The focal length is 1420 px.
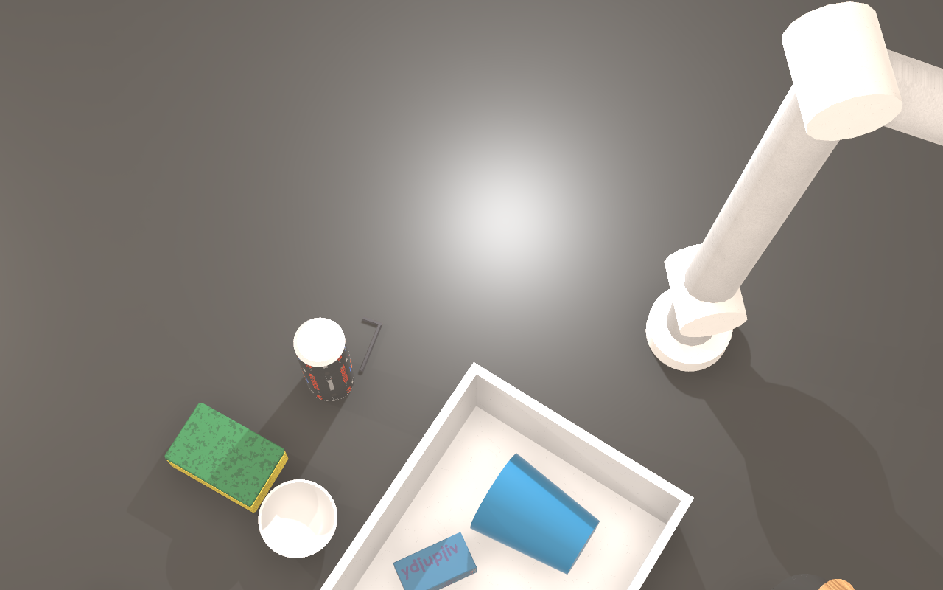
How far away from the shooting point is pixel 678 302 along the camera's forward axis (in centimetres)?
144.7

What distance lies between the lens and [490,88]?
1699 millimetres

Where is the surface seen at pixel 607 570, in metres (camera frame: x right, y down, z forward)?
(0.144, 0.291, 1.496)

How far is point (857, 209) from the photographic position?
1644 millimetres

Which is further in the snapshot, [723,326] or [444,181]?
[444,181]

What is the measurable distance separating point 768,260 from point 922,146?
24.1 centimetres

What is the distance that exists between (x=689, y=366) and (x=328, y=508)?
421mm

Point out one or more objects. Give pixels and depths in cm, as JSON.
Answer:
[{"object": "sponge", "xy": [227, 457], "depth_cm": 150.3}, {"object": "bowl", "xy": [298, 518], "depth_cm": 151.4}]

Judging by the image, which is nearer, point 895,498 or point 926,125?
point 926,125

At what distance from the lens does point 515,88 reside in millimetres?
1699

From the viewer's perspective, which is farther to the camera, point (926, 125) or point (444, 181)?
point (444, 181)

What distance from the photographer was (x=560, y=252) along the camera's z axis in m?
1.62

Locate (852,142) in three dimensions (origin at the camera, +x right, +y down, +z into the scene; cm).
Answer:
(45.0, -18.0, 167.4)

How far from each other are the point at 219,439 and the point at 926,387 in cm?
77.6

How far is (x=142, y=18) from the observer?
1733 millimetres

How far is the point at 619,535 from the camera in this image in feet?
4.95

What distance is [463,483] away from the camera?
152.8cm

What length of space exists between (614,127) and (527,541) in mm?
522
